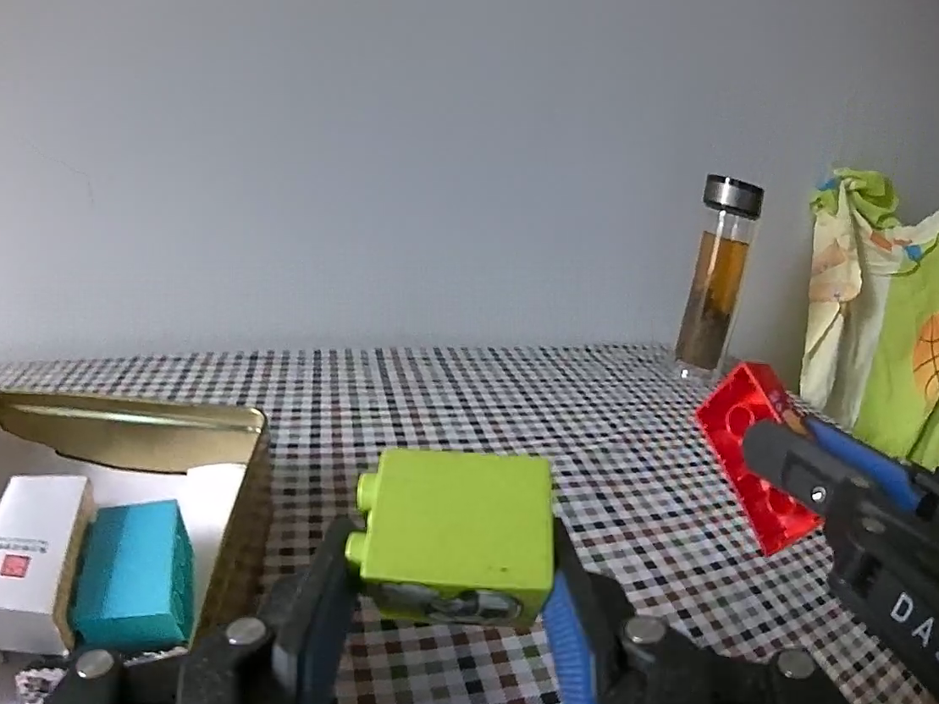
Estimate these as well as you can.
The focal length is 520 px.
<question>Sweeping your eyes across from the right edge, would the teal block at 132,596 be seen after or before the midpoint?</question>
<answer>After.</answer>
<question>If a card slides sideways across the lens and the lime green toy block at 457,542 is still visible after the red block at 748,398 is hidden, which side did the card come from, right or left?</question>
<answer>Right.</answer>
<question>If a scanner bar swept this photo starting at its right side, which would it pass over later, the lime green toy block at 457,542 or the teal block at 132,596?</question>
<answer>The teal block.</answer>
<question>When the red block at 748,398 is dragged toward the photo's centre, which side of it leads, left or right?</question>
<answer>Left.</answer>
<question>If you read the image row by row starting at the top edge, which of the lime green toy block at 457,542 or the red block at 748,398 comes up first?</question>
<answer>The red block.</answer>
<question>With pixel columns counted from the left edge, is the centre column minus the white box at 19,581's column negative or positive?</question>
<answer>Positive.</answer>
